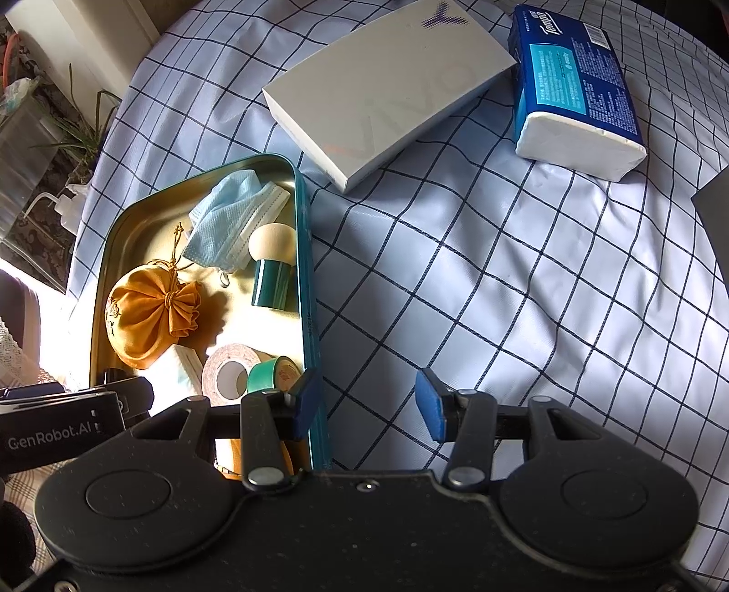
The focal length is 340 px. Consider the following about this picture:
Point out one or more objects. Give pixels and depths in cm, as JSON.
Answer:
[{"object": "checked tablecloth", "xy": [501, 273], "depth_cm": 21.8}]

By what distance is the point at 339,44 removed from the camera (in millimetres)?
193

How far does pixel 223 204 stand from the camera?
228 mm

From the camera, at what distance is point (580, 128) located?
0.574 ft

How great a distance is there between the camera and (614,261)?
20.9 centimetres

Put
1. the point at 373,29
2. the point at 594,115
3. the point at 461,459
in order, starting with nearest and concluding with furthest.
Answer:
the point at 461,459, the point at 594,115, the point at 373,29

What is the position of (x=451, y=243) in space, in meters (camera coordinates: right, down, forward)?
(0.055, -0.036, 0.220)

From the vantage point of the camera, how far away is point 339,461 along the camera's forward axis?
196 millimetres

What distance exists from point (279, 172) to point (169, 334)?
0.151m

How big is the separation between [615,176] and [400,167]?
7.05 inches

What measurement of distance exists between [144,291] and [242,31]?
0.832ft

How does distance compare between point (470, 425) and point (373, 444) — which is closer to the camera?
point (470, 425)

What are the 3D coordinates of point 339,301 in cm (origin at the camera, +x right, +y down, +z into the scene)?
(-1.9, 0.3, 23.1)

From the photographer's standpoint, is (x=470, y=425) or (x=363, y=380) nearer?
(x=470, y=425)

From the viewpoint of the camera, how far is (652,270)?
198mm

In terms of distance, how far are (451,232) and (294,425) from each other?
17.2 centimetres

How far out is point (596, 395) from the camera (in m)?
0.194

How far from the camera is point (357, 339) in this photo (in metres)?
0.224
